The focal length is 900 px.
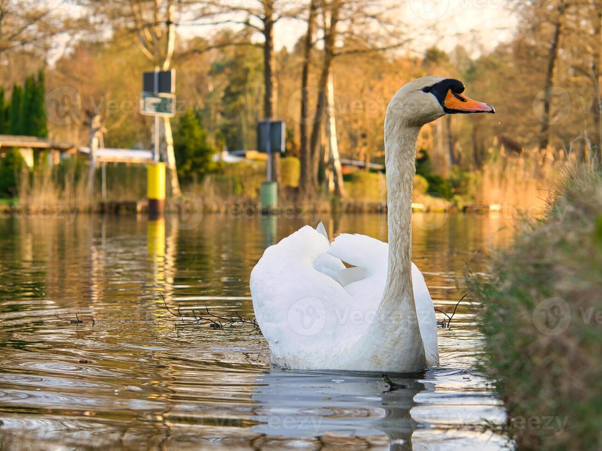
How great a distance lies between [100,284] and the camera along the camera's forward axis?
9492 mm

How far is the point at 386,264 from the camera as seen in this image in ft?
19.4

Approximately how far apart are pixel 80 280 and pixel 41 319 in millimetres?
2761

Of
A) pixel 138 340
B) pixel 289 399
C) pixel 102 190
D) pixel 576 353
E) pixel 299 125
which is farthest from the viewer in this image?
pixel 299 125

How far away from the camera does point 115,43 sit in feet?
106

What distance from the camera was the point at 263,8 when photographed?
30328 millimetres

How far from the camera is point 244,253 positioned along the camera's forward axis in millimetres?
13344

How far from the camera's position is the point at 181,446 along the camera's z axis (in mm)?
3414

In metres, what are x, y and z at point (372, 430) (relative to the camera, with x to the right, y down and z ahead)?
(0.29, 0.84, 3.70)

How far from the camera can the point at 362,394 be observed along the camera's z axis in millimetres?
4387

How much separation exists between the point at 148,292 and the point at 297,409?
490 centimetres

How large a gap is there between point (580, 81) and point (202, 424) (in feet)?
124

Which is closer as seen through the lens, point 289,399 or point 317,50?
point 289,399

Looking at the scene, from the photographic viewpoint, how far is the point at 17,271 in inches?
420

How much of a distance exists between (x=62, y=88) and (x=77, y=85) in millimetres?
7936

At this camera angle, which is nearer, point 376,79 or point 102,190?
point 102,190

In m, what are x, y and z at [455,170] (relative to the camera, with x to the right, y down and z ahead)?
(8.30, -2.93, 48.31)

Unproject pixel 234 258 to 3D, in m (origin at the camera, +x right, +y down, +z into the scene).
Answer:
(-0.93, 0.47, 12.59)

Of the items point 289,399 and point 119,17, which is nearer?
point 289,399

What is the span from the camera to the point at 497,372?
352 centimetres

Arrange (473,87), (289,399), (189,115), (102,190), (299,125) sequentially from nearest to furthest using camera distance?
(289,399) < (102,190) < (189,115) < (299,125) < (473,87)

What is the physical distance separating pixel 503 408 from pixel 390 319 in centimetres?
86

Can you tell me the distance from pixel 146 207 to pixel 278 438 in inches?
1031
